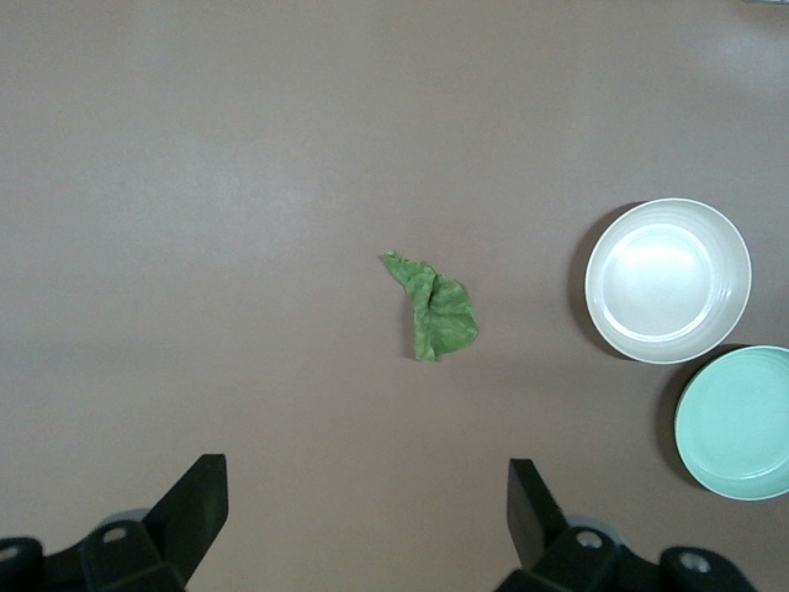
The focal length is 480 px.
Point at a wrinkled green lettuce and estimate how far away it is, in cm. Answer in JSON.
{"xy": [445, 326], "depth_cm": 58.2}
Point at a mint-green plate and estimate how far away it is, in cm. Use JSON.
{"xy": [732, 412], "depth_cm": 60.3}
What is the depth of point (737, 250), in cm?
56.3
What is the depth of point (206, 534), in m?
0.14
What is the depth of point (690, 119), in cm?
56.7
